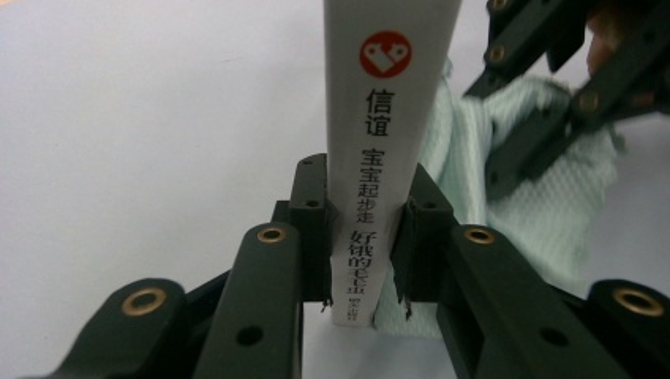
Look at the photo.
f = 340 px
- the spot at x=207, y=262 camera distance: 6.0 inches
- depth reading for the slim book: 2.8 inches
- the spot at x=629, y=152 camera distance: 8.2 inches
